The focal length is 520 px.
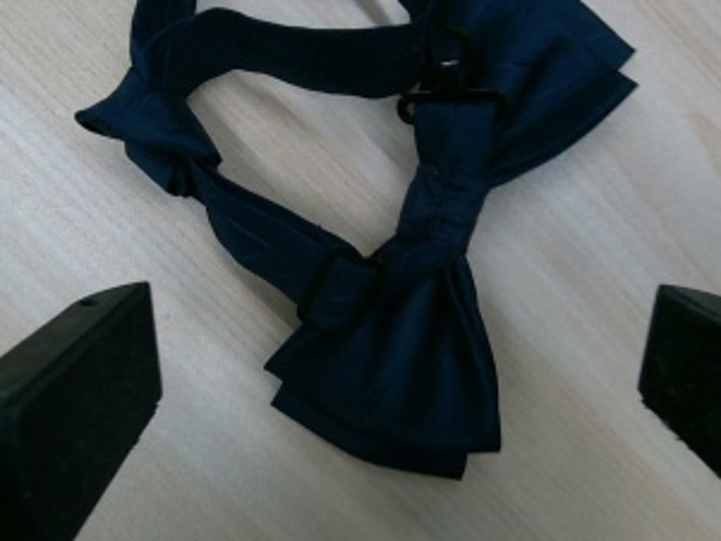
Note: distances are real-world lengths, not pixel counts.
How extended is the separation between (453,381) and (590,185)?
0.199 feet

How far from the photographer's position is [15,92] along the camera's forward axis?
12.4cm

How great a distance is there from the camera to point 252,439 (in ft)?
0.43

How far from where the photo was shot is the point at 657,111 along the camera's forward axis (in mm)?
131

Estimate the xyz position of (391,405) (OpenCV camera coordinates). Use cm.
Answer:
(0.7, 3.1, 12.0)

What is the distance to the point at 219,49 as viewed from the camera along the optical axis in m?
0.12

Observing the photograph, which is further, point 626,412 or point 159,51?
point 626,412

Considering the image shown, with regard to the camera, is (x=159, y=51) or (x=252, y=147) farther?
(x=252, y=147)

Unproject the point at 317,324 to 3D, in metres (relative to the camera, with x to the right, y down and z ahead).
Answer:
(-0.010, 0.012, 0.120)

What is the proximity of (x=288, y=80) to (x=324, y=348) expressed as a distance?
2.54 inches

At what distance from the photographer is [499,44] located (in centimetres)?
11.2

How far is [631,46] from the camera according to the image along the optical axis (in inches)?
5.03

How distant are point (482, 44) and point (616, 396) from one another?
9.4 centimetres

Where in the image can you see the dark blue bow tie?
[410, 343]

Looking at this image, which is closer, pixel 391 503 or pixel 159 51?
pixel 159 51

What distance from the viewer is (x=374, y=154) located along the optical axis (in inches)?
5.05

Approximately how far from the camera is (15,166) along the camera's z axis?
0.12 metres

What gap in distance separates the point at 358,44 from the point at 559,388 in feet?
0.32
